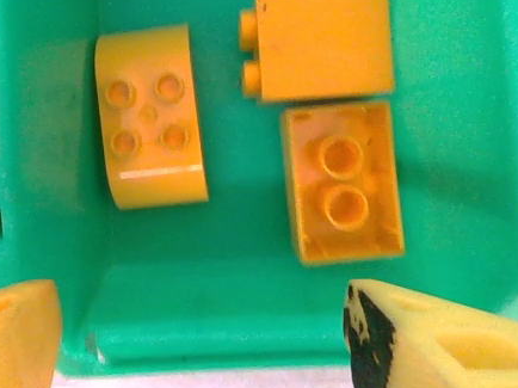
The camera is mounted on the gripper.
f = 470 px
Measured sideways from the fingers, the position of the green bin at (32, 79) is 0.040 metres left.
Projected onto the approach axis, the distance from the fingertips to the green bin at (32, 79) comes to 0.037 metres.
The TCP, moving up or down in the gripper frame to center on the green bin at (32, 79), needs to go 0.034 metres up.
